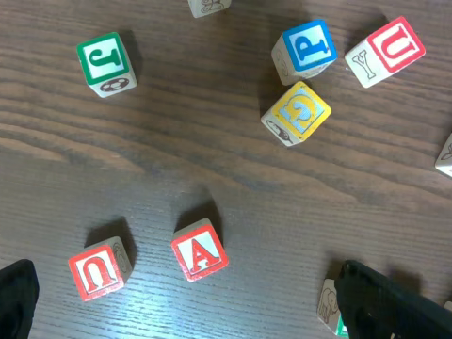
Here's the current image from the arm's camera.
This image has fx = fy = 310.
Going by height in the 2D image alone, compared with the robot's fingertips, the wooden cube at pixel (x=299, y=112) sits higher.
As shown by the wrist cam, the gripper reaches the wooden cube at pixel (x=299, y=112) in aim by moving up.
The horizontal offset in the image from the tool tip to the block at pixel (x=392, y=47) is 5.5 inches right.
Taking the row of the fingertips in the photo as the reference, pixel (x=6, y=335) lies below it.
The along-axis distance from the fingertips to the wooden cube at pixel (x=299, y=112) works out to 5.0 inches.
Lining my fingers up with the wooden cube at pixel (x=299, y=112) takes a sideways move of 3.0 inches right.
